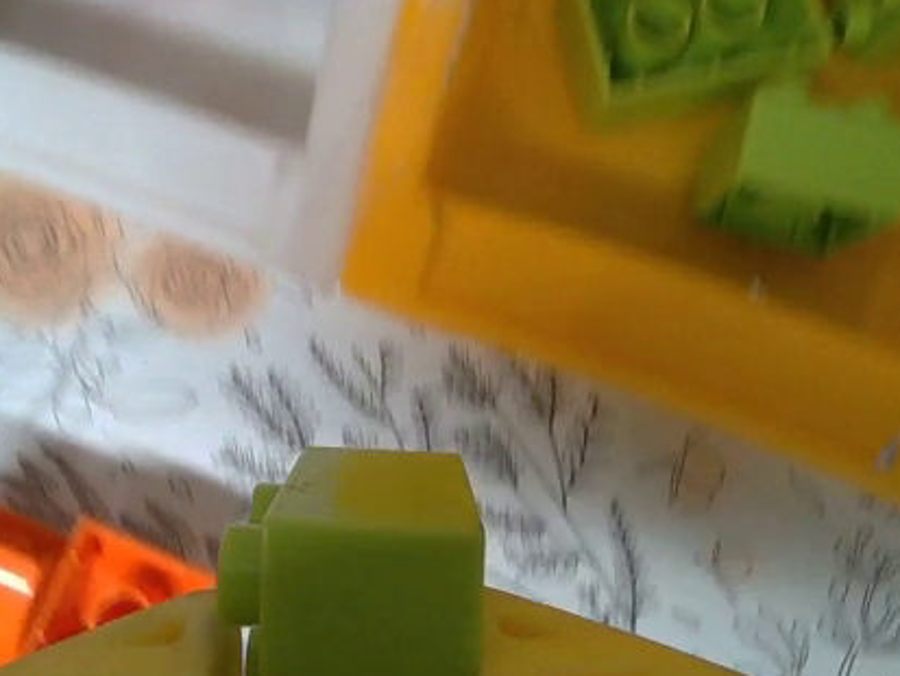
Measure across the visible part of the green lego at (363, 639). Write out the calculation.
Actual size ≈ 1.9 cm
Edges: (250, 638), (479, 641)
Size in the image = sqrt((479 - 250)^2 + (641 - 638)^2) = 229 px
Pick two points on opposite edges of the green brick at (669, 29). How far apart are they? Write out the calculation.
Actual size ≈ 5.2 cm
Edges: (566, 49), (821, 2)
Size in the image = sqrt((821 - 566)^2 + (49 - 2)^2) = 259 px
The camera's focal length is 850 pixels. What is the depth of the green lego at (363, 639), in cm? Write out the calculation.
Depth = focal length * actual size / size in the image = 850 * 1.9 / 229 = 7.1 cm
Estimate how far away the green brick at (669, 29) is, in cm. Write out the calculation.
Depth = focal length * actual size / size in the image = 850 * 5.2 / 259 = 17.1 cm
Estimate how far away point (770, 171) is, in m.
0.161
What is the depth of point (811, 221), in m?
0.170
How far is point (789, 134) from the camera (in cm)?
16.2
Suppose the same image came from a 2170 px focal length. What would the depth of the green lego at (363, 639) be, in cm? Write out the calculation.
Depth = focal length * actual size / size in the image = 2170 * 1.9 / 229 = 18.0 cm
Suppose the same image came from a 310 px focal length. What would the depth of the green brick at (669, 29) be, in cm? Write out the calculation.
Depth = focal length * actual size / size in the image = 310 * 5.2 / 259 = 6.2 cm
